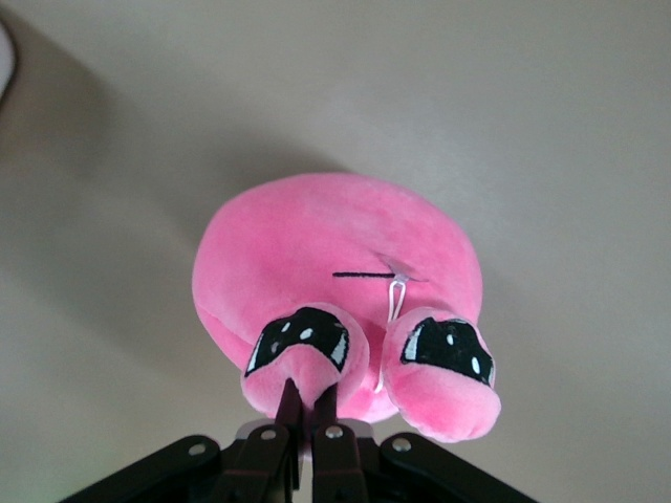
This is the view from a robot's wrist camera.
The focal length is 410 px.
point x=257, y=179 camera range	0.441 m
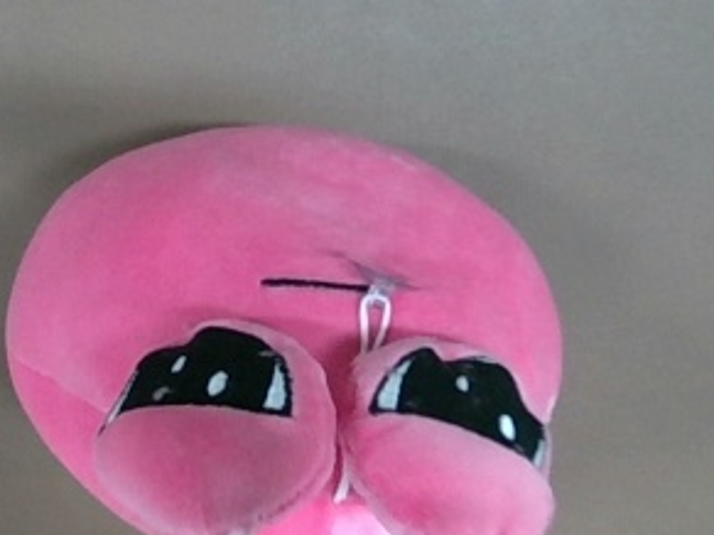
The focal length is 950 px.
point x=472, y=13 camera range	0.374 m
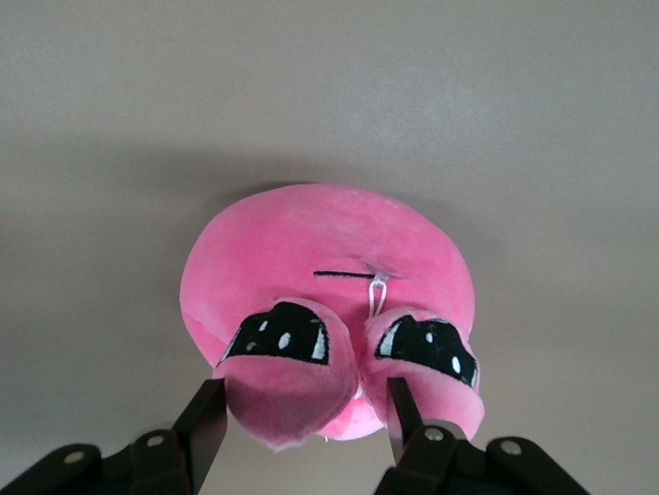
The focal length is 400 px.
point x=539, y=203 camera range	0.314 m
